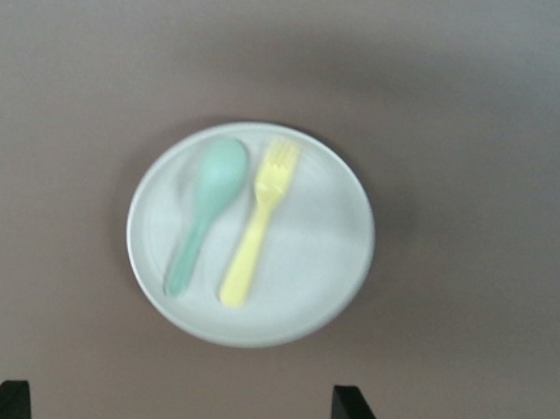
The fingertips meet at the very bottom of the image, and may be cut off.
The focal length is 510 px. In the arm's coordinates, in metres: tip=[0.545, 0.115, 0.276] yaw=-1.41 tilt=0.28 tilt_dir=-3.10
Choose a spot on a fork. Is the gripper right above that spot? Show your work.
Fork: at (276, 173)
Where the gripper would land: (210, 183)
Offset right in the image ~ 0.052 m
Offset up in the image ~ 0.004 m
Image right, in the arm's axes = (cos(yaw), sin(yaw)) = (cos(-1.41), sin(-1.41)) = (0.160, -0.987)
Image up, in the arm's axes = (-sin(yaw), cos(yaw)) = (0.987, 0.160)
Move = offset right * image right + offset up * image up = 0.052 * (0.160, -0.987) + 0.004 * (0.987, 0.160) = (0.012, -0.051) m
Target = tip + move = (0.545, 0.115) + (0.012, -0.051) = (0.557, 0.064) m
Length of the move = sqrt(0.012**2 + (-0.051)**2) = 0.052 m
Lined up (within 0.02 m)? 0.052 >= 0.02, so no
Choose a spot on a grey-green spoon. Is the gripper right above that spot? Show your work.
Grey-green spoon: at (223, 166)
Where the gripper would land: (210, 183)
Offset right in the image ~ 0.010 m
Offset up in the image ~ 0.014 m
Image right, in the arm's axes = (cos(yaw), sin(yaw)) = (cos(-1.41), sin(-1.41)) = (0.160, -0.987)
Image up, in the arm's axes = (-sin(yaw), cos(yaw)) = (0.987, 0.160)
Move = offset right * image right + offset up * image up = 0.010 * (0.160, -0.987) + 0.014 * (0.987, 0.160) = (0.015, -0.008) m
Target = tip + move = (0.545, 0.115) + (0.015, -0.008) = (0.560, 0.107) m
Length of the move = sqrt(0.015**2 + (-0.008)**2) = 0.017 m
Lined up (within 0.02 m)? 0.017 < 0.02, so yes
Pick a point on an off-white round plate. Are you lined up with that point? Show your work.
Off-white round plate: at (312, 268)
Where the gripper would land: (210, 183)
Offset right in the image ~ 0.088 m
Offset up in the image ~ -0.086 m
Image right, in the arm's axes = (cos(yaw), sin(yaw)) = (cos(-1.41), sin(-1.41)) = (0.160, -0.987)
Image up, in the arm's axes = (-sin(yaw), cos(yaw)) = (0.987, 0.160)
Move = offset right * image right + offset up * image up = 0.088 * (0.160, -0.987) + (-0.086) * (0.987, 0.160) = (-0.071, -0.101) m
Target = tip + move = (0.545, 0.115) + (-0.071, -0.101) = (0.474, 0.014) m
Length of the move = sqrt((-0.071)**2 + (-0.101)**2) = 0.123 m
Lined up (within 0.02 m)? 0.123 >= 0.02, so no
